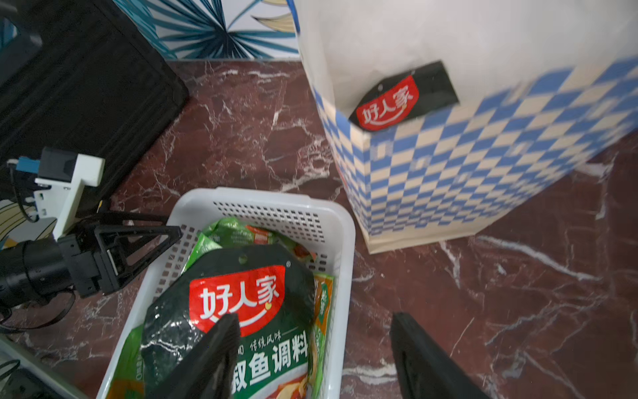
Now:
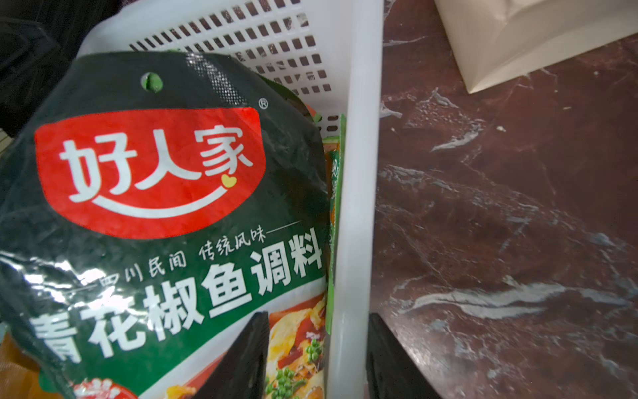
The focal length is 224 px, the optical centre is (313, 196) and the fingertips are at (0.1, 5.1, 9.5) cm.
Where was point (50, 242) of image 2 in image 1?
[186, 339]
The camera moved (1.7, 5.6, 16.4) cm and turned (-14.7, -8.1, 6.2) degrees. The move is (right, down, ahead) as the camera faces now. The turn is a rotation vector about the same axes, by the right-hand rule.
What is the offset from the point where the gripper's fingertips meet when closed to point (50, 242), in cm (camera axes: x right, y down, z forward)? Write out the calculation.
Match in image 1: (186, 339)
Lens distortion: small
With the camera's turn undone = (186, 339) rotated by (14.7, 8.1, -6.2) degrees = (247, 271)
Parallax in x = 247 − 50 = 197 px
Pixels from centre = 247 − 313 = -66 px
Depth = (focal length × move right − pixels from centre × move ahead) ÷ parallax = (224 × 1.7 − (-66) × 16.4) ÷ 197 = (380.8 − (-1082.4)) ÷ 197 = 1463.2 ÷ 197 = 7.4 cm
Right of the camera = (x − centre x) × depth ÷ focal length = (50 − 313) × 7.4 ÷ 224 = -8.7 cm
Down from the camera = (y − centre y) × depth ÷ focal length = (242 − 196) × 7.4 ÷ 224 = 1.5 cm
From the fingertips = (right, down, depth) − fingertips = (-8.7, 1.5, 7.4) − (0.1, 5.1, 9.5) = (-8.8, -3.6, -2.1) cm
Between the fingers? no
